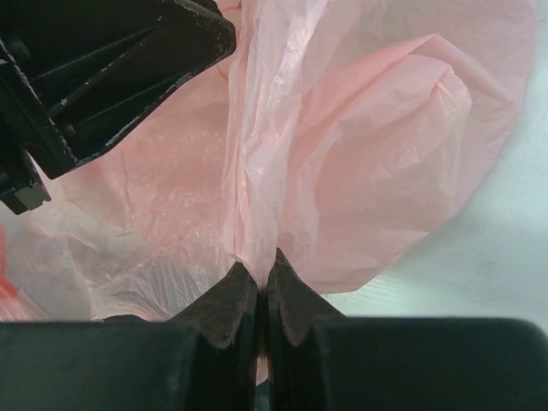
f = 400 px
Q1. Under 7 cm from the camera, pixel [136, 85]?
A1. No

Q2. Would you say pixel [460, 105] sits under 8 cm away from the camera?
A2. No

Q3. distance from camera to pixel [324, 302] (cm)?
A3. 9.0 cm

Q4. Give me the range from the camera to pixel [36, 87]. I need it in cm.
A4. 11.3 cm

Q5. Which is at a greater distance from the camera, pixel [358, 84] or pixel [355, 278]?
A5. Pixel [355, 278]

